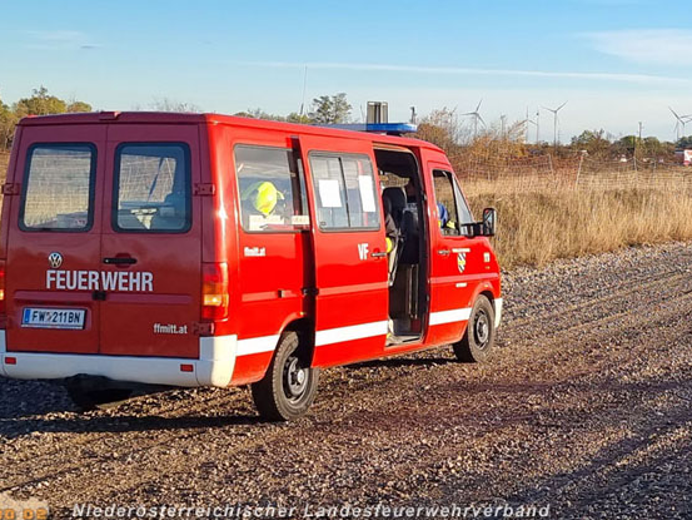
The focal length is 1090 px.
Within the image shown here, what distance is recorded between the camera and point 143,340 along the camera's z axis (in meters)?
7.52

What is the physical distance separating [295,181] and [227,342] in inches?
61.5

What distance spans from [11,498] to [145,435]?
171 cm

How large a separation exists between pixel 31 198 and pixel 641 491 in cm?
462

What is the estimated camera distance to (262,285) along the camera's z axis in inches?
307

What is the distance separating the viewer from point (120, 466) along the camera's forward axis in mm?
6972

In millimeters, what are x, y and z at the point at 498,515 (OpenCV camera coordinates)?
(836, 1398, 5936)

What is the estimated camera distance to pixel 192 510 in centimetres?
601

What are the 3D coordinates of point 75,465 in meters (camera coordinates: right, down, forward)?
(-1.74, 1.32, 7.01)

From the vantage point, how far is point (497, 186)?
25154mm

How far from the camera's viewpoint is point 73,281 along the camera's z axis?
7657mm

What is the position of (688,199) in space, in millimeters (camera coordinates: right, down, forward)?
(9581, -1679, 30347)

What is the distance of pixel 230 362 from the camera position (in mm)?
7467

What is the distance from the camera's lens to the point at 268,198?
8.00m

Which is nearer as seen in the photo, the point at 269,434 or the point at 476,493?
the point at 476,493

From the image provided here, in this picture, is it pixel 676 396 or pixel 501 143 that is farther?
pixel 501 143

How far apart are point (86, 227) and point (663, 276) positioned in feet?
43.4

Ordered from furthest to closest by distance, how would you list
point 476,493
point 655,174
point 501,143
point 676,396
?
point 655,174 > point 501,143 > point 676,396 > point 476,493

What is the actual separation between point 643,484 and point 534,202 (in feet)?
60.4

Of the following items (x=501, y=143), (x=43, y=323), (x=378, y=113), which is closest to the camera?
(x=43, y=323)

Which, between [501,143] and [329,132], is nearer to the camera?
[329,132]

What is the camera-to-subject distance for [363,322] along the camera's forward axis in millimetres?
9119

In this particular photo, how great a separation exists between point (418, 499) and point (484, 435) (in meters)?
1.71
